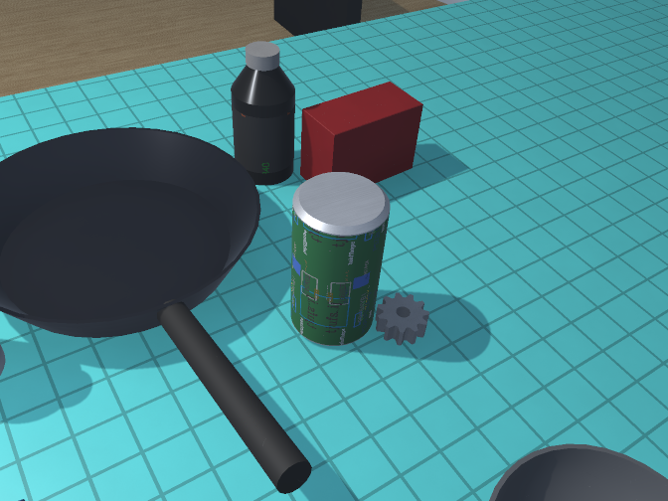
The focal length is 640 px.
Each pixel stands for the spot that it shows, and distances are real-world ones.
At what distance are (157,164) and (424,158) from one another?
27.4 cm

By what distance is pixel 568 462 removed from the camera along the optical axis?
1.289 ft

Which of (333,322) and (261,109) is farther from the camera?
(261,109)

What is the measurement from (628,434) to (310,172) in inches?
14.14

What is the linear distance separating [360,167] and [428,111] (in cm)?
18.3

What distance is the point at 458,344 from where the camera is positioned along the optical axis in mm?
501

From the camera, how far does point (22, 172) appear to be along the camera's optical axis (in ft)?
1.878

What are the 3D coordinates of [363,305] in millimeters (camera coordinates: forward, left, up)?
(467, -21, -40)

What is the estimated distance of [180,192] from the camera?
0.610 m

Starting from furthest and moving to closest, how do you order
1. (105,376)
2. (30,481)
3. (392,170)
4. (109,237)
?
(392,170)
(109,237)
(105,376)
(30,481)

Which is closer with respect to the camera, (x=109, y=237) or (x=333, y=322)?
(x=333, y=322)

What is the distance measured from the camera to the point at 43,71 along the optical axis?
230.4 cm

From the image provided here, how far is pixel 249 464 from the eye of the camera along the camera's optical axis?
41.9cm

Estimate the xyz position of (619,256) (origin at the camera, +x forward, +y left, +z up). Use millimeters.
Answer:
(587, -266, -6)

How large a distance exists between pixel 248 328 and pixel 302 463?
0.173 m

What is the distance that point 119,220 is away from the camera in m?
0.577

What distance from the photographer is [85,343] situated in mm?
482
